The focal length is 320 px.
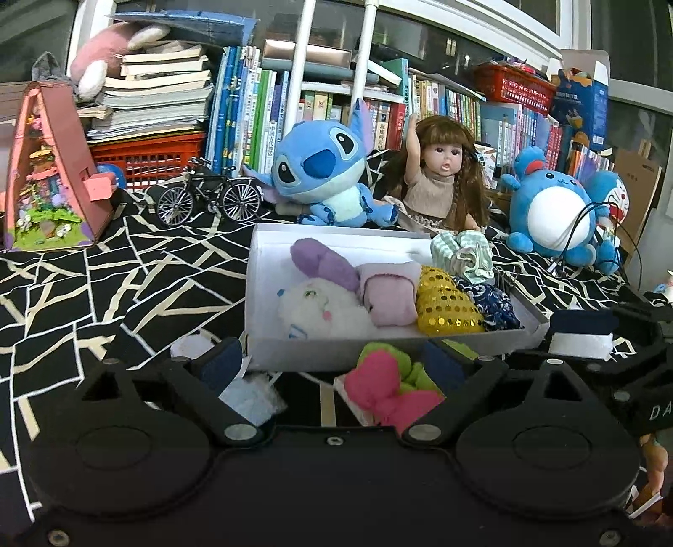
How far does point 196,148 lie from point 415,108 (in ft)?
1.493

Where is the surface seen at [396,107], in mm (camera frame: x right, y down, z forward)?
(119, -307, 547)

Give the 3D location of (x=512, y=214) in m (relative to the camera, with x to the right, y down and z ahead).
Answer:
(0.379, -0.110, 0.587)

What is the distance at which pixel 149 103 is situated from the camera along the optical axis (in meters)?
0.392

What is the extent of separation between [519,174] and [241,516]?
72.9 cm

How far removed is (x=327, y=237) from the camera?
430mm

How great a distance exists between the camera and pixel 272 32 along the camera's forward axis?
2.042 ft

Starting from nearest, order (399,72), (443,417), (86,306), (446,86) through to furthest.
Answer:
1. (443,417)
2. (86,306)
3. (399,72)
4. (446,86)

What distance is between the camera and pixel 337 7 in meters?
0.637

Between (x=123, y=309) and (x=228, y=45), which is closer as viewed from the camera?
(x=123, y=309)

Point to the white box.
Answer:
[261, 269]

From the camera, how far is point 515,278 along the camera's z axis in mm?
443

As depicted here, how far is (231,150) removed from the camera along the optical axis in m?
0.496

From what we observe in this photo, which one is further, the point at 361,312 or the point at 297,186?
the point at 297,186

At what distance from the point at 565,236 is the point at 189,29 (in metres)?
0.785

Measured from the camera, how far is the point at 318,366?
0.761 feet

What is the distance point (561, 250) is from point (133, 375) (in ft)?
2.274

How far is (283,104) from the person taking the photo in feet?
1.642
